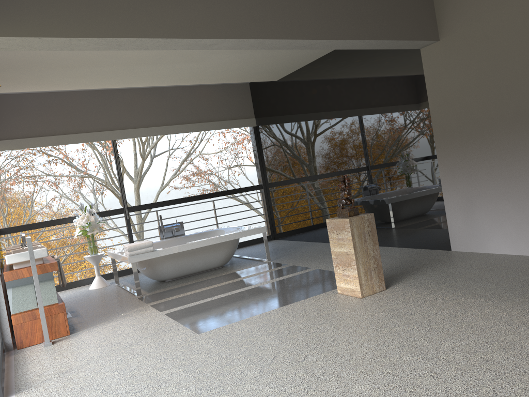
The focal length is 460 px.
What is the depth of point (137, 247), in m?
5.655
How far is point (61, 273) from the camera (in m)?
5.202
